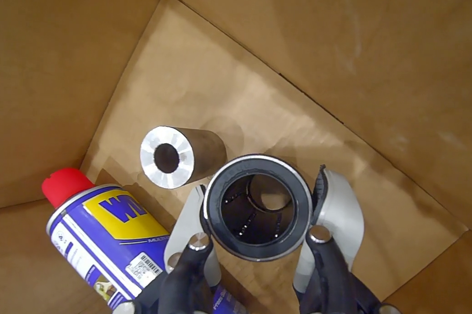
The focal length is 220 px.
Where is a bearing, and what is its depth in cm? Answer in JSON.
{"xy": [296, 228], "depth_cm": 9.4}
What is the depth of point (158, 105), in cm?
18.0
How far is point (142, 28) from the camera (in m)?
0.168
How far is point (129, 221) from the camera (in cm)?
15.7
